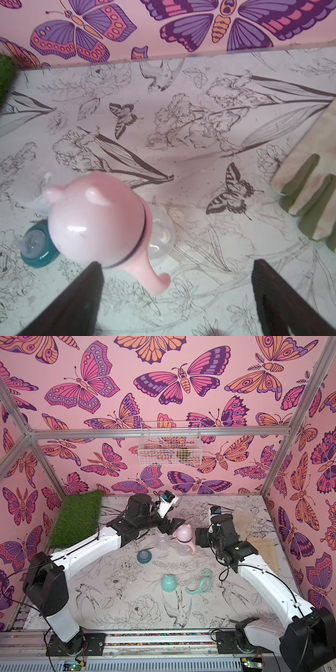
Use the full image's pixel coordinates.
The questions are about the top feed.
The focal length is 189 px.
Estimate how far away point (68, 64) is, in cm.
53.9
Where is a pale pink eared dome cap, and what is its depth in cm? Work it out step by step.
Position in the image: (99, 221)
Opposite edges: (83, 176), (110, 265)
Size in the image = √((110 − 83)² + (265 − 176)²) = 93 px
Physical size ≈ 7.0 cm
Depth = focal length × physical size ÷ size in the image = 189 × 7.0 ÷ 93 = 14.2 cm
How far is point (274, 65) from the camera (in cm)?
38.3
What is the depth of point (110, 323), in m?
0.26
